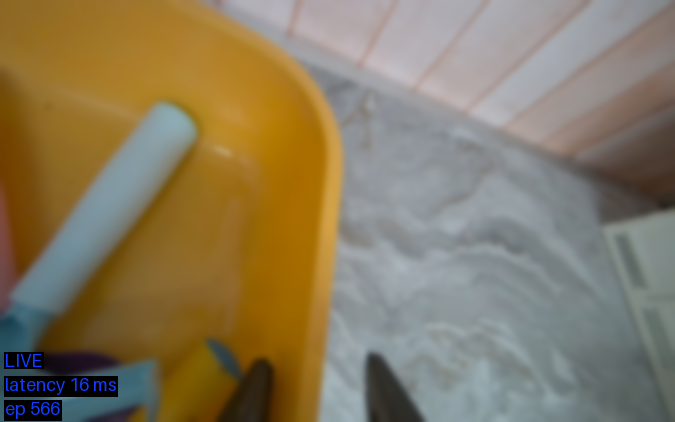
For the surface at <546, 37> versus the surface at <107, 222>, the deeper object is the surface at <546, 37>.
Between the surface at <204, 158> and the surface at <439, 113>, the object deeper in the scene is the surface at <439, 113>.
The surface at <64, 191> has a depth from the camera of 5 inches.
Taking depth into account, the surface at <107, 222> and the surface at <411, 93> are 11 inches apart.
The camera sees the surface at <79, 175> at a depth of 5 inches.
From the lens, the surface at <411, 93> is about 12 inches away.
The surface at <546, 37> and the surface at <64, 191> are 15 inches apart.
